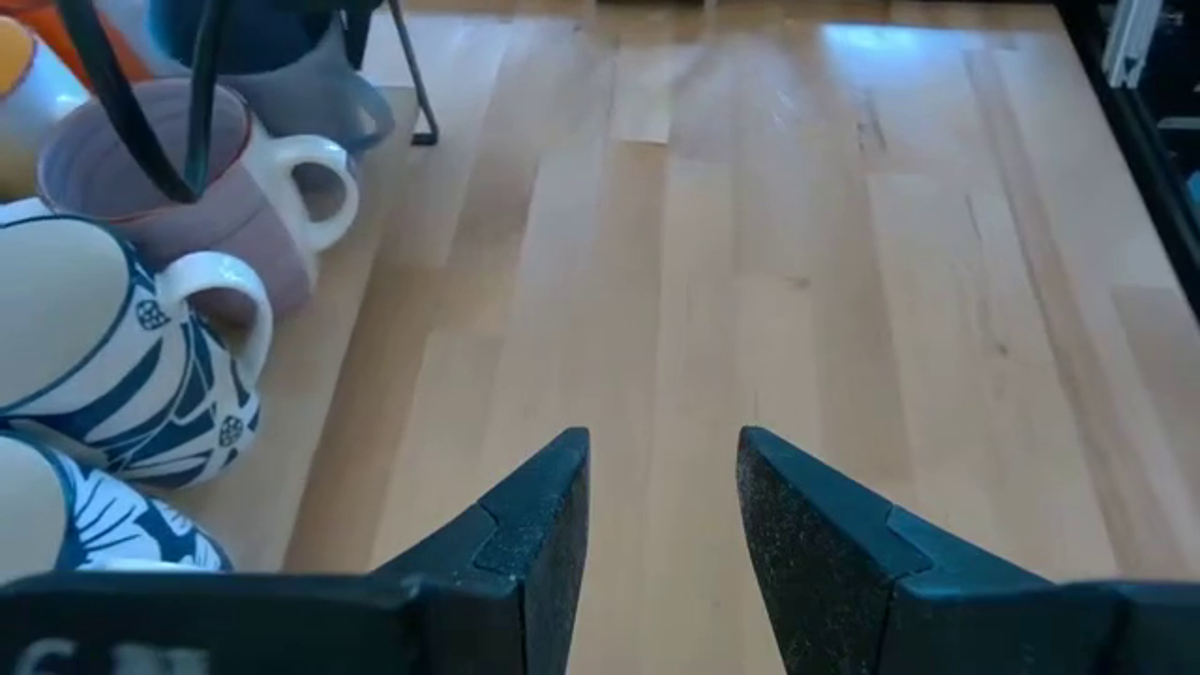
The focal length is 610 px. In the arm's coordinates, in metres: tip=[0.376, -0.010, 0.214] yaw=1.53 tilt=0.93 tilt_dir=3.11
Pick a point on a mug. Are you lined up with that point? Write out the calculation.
Mug: at (126, 387)
Going straight down, the gripper lands at: (634, 630)
Offset right in the picture ≈ -0.182 m
Offset up in the picture ≈ 0.060 m
Picture right, in the arm's axes = (cos(yaw), sin(yaw)) = (cos(1.53), sin(1.53)) = (0.041, 0.999)
Picture up, in the arm's axes = (-sin(yaw), cos(yaw)) = (-0.999, 0.041)
Move = offset right × picture right + offset up × picture up = -0.182 × (0.041, 0.999) + 0.060 × (-0.999, 0.041) = (-0.067, -0.179) m
Target = tip + move = (0.376, -0.010) + (-0.067, -0.179) = (0.309, -0.189) m
Distance to move = √((-0.067)² + (-0.179)²) = 0.191 m
Lined up (within 0.02 m)? 0.191 ≥ 0.02, so no
